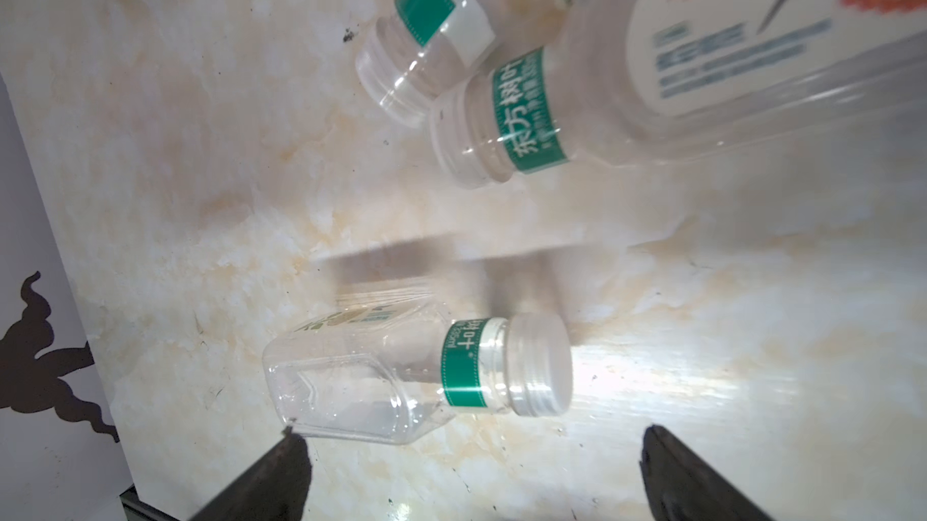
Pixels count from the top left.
1. Say right or left: where are the gripper jaws relative to the bottle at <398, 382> in the photo?
right
2. Is the robot's gripper left of the white cap at <388, 85> in this frame? Yes or no?
No
